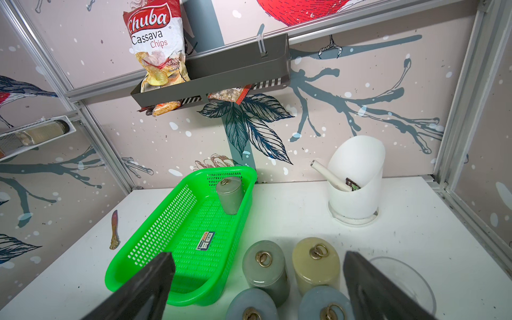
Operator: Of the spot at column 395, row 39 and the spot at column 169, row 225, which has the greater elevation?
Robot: The spot at column 395, row 39.
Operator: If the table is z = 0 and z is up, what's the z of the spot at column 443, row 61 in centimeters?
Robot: 28.1 centimeters.
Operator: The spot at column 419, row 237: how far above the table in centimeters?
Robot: 0.0 centimeters.
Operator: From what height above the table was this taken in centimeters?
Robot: 39.2 centimeters.
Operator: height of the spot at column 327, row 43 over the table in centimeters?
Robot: 37.4 centimeters.
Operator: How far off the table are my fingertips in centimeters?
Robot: 30.3 centimeters.
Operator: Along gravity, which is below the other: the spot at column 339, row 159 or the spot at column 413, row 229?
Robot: The spot at column 413, row 229.
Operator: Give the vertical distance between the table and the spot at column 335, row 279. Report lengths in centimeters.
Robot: 8.0 centimeters.
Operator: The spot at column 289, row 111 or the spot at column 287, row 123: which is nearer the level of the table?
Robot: The spot at column 287, row 123.
